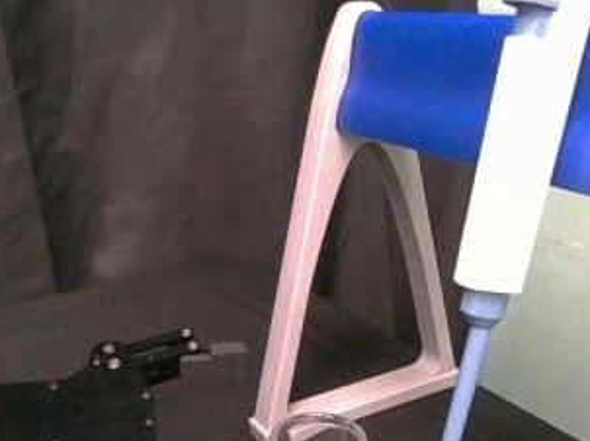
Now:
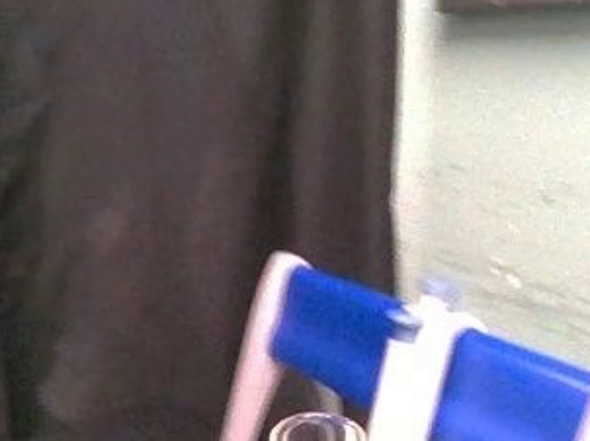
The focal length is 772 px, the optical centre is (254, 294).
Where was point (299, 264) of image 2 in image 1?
[370, 10]
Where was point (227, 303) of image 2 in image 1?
[289, 132]
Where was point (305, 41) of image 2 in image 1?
out of view
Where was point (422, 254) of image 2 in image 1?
hidden
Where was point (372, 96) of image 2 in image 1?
out of view
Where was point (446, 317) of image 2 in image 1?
out of view
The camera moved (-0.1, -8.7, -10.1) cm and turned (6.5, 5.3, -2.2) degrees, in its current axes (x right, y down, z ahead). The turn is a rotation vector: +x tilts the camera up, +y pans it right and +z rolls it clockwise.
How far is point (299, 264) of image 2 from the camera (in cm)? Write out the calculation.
Match in image 1: (370, 10)
Lens distortion: small
Corrected for the turn = (370, 10) rotated by (-6.5, -5.3, 2.2) degrees = (304, 111)
Disparity in y = 111 - 264 = -153 px
Pixels from centre = 111 - 294 = -183 px
Depth = (focal length * move down - pixels from centre * move ahead) / disparity = (772 * (-8.7) - (-183) * (-10.1)) / (-153) = (-6716.4 - 1848.3) / (-153) = -8564.7 / (-153) = 56.0 cm
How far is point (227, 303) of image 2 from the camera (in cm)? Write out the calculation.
Match in image 1: (289, 132)
Lens distortion: small
Corrected for the turn = (289, 132) rotated by (-6.5, -5.3, 2.2) degrees = (222, 222)
Disparity in y = 222 - 303 = -81 px
Pixels from centre = 222 - 294 = -72 px
Depth = (focal length * move down - pixels from centre * move ahead) / disparity = (772 * (-8.7) - (-72) * (-10.1)) / (-81) = (-6716.4 - 727.2) / (-81) = -7443.6 / (-81) = 91.9 cm
